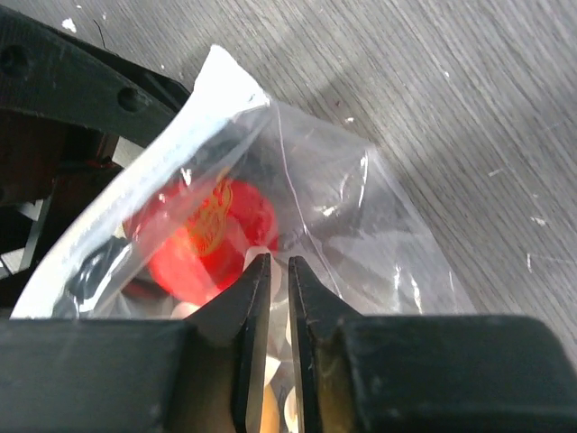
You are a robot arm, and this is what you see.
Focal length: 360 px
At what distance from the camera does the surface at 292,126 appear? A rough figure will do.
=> 17 cm or so.
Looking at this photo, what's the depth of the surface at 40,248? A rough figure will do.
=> The depth is 14 cm.
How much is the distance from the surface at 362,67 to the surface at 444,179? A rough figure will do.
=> The distance is about 6 cm.
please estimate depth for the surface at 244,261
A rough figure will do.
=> Roughly 15 cm.
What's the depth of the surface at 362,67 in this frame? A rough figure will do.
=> About 15 cm from the camera.
